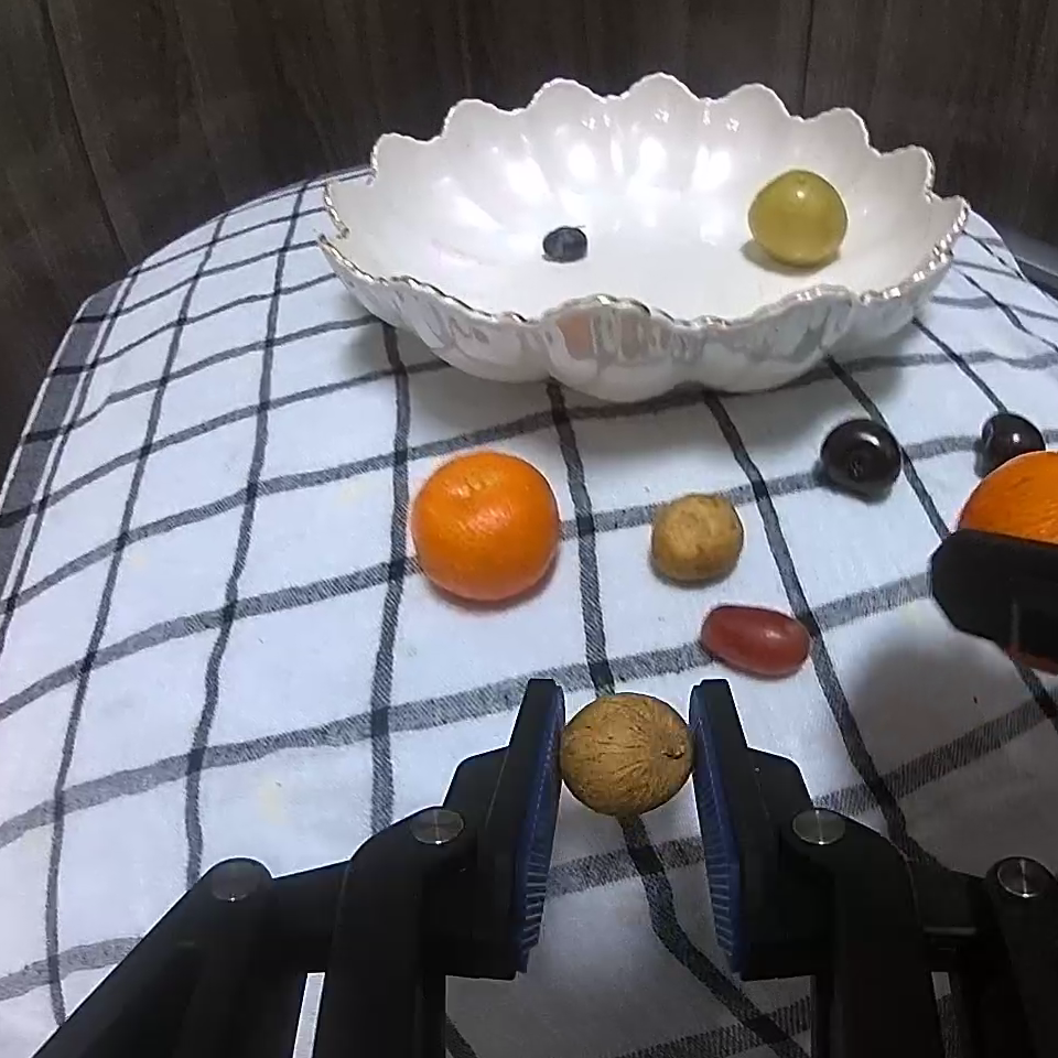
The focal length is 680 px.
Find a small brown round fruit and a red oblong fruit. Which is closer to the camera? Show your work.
Small brown round fruit: at (624, 745), depth ≈ 10.5 cm
Red oblong fruit: at (758, 641), depth ≈ 17.6 cm
Compare the depths: 10.5 < 17.6
Answer: small brown round fruit
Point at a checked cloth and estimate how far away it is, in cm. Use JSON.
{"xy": [207, 651], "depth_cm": 18.5}
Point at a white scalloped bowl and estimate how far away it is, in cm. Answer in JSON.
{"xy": [655, 169], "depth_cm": 36.1}
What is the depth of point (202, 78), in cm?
37.6
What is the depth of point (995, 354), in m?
0.27
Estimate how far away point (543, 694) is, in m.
0.12
